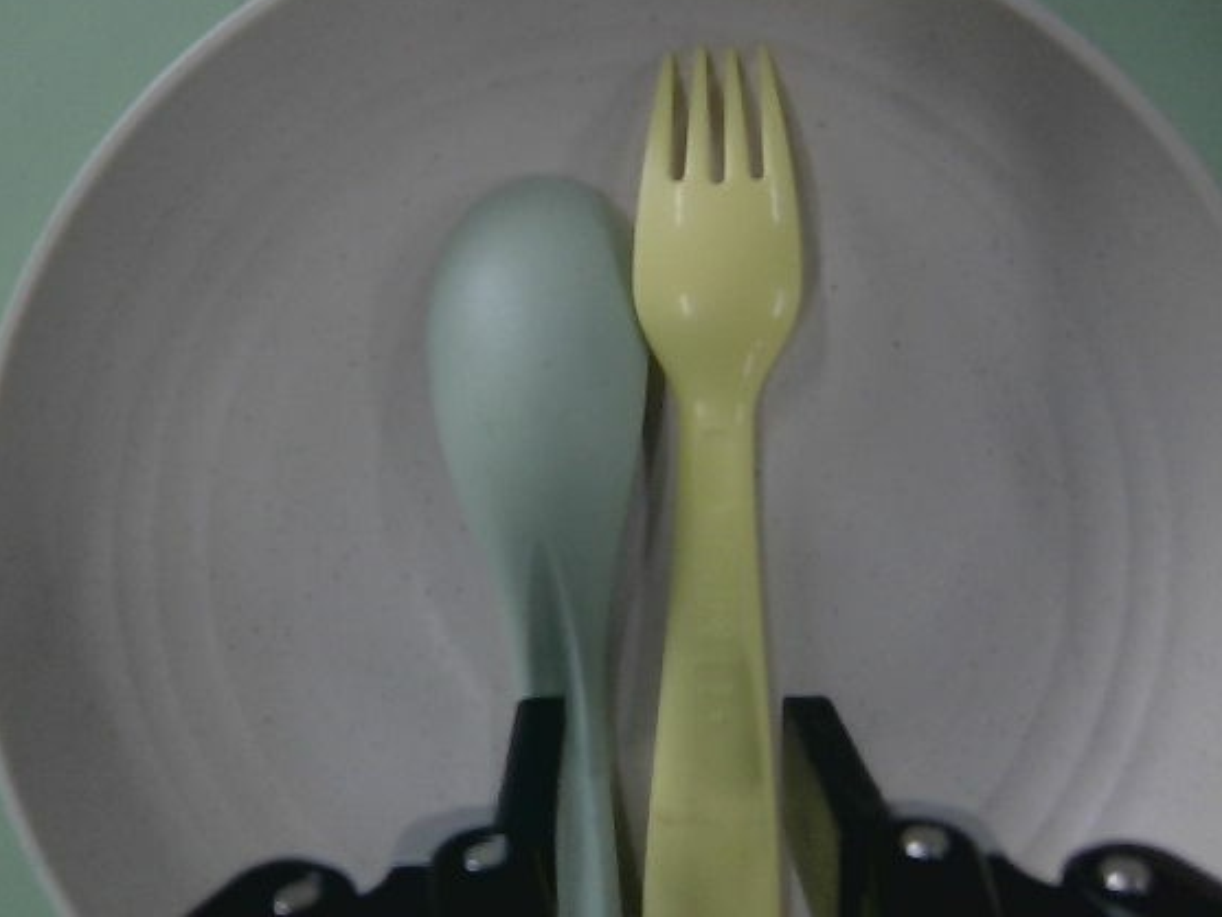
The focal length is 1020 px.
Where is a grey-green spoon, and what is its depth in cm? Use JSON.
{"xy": [538, 369], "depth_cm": 15.8}
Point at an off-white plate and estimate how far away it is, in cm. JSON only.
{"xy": [1032, 525], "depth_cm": 17.0}
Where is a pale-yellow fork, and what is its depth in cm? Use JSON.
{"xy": [720, 303], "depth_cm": 16.0}
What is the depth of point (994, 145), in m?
0.164
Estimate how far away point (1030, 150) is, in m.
0.161
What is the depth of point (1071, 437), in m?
0.169
